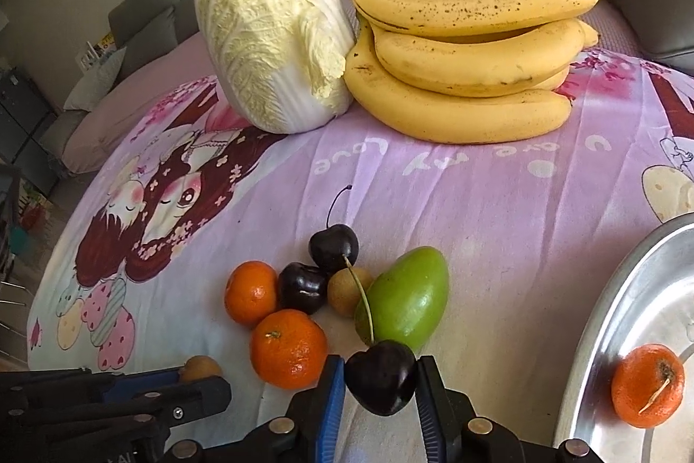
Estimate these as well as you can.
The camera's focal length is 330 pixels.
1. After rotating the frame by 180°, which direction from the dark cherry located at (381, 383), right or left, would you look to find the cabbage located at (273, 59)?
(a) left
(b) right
b
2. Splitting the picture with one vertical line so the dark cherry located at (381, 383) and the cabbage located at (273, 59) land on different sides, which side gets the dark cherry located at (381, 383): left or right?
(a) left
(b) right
b
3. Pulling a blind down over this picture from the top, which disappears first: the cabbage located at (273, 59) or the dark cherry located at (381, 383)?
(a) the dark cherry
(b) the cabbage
b
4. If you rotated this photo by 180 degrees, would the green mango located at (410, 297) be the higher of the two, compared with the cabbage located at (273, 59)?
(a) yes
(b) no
a
